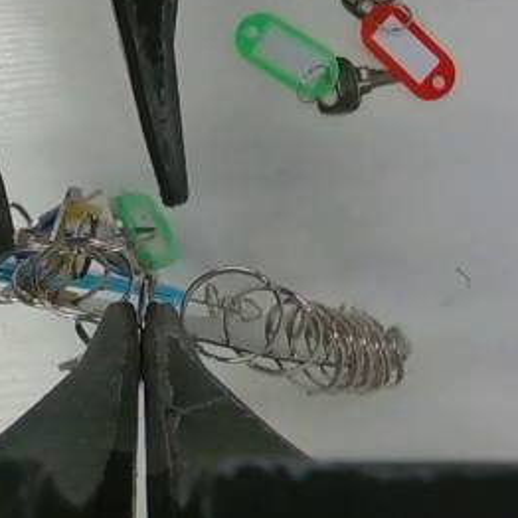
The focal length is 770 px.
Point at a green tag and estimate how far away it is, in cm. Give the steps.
Location: (147, 228)
Opposite edges: (128, 192), (165, 266)
Size in the image = sqrt((165 - 128)^2 + (266 - 192)^2) = 83 px
True size: about 3.6 cm
Distance = focal length * true size / size in the image = 770 * 3.6 / 83 = 33.4 cm
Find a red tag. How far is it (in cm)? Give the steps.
Location: (394, 38)
Opposite edges: (370, 11), (446, 94)
Size in the image = sqrt((446 - 370)^2 + (94 - 11)^2) = 113 px
True size: about 4.9 cm
Distance = focal length * true size / size in the image = 770 * 4.9 / 113 = 33.4 cm
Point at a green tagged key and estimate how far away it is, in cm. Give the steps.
Location: (269, 44)
Opposite edges: (242, 24), (334, 86)
Size in the image = sqrt((334 - 242)^2 + (86 - 24)^2) = 111 px
True size: about 4.8 cm
Distance = focal length * true size / size in the image = 770 * 4.8 / 111 = 33.3 cm
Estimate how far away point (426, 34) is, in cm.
33.4
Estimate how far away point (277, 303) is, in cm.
33.3
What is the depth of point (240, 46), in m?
0.334
